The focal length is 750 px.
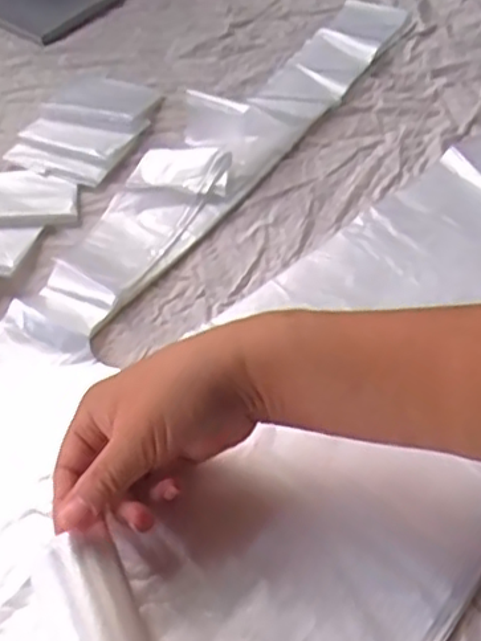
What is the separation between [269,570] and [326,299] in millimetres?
176

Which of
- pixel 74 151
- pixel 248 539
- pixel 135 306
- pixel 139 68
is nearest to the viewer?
pixel 248 539

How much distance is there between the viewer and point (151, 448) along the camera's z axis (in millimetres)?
331

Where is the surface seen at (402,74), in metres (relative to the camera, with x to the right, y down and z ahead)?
(0.130, -0.198, 0.632)

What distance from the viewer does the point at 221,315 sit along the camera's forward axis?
1.538ft

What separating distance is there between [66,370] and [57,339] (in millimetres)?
25

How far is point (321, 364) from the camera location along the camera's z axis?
0.327 meters

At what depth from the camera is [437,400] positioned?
31.8 cm

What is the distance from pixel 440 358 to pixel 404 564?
0.360 feet

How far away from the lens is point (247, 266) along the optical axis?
0.500 metres

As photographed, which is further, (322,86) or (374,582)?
(322,86)

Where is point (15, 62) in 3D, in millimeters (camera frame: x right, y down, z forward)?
(-203, -231, 679)

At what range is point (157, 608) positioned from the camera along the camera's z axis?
0.352 m

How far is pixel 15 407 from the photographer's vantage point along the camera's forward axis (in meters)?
0.418

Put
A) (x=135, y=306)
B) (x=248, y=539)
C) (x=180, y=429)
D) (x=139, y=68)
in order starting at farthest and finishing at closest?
(x=139, y=68)
(x=135, y=306)
(x=248, y=539)
(x=180, y=429)

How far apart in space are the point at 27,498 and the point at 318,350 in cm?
17.4

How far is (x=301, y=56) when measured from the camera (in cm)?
62.4

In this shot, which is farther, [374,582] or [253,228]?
[253,228]

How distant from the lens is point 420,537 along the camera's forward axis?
367mm

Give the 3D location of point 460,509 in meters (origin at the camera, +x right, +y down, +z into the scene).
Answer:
(0.108, 0.093, 0.374)

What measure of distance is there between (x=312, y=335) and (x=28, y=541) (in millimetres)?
177

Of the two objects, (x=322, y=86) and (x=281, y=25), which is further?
(x=281, y=25)

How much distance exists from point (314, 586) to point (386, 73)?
439 millimetres
